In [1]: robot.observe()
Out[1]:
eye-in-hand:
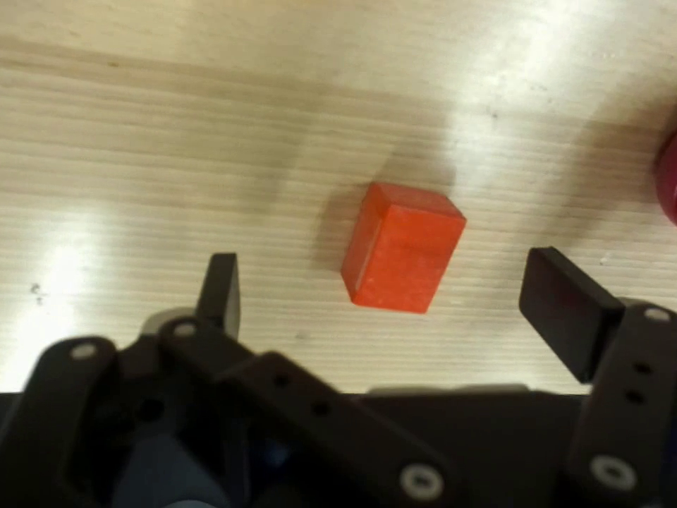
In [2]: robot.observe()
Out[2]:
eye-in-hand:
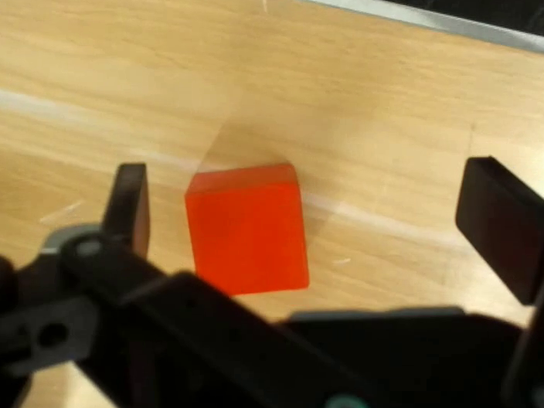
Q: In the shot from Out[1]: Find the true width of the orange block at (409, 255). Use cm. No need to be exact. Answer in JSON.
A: {"estimate_cm": 4}
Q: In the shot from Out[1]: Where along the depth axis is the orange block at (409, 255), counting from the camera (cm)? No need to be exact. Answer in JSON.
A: {"estimate_cm": 18}
